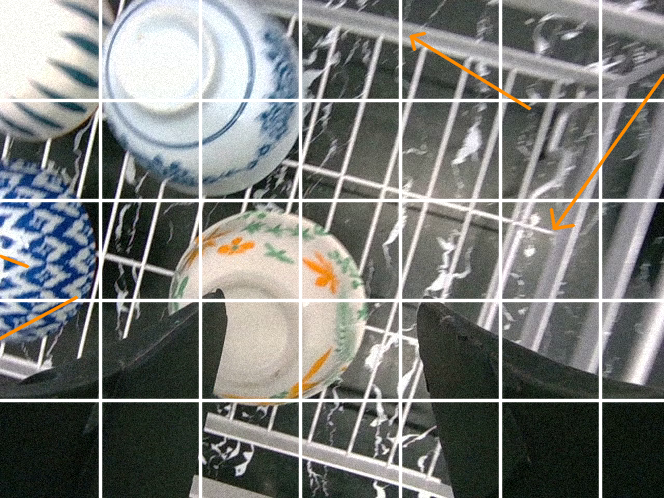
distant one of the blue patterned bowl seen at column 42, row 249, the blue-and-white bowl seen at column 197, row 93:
The blue patterned bowl
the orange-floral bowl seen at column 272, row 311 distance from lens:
191 millimeters
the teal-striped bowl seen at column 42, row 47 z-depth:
205 millimeters
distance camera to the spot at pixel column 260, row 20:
205 millimeters
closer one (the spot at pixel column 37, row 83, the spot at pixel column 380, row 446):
The spot at pixel column 37, row 83
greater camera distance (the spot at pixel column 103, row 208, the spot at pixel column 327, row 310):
The spot at pixel column 103, row 208
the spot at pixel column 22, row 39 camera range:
200 millimeters
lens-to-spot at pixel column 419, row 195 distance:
284 millimeters
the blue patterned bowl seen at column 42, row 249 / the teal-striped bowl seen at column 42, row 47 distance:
106 millimeters
